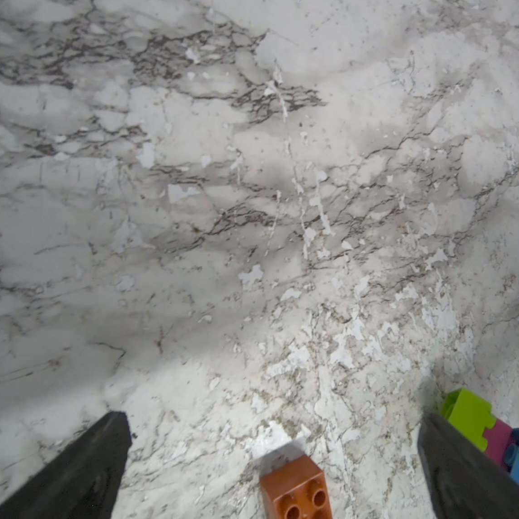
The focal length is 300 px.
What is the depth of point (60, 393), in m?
0.139
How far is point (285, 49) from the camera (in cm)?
20.5
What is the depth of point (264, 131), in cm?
19.3
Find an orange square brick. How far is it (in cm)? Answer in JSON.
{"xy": [293, 486], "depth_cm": 16.1}
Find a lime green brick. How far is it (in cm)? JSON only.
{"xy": [465, 410], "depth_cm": 19.9}
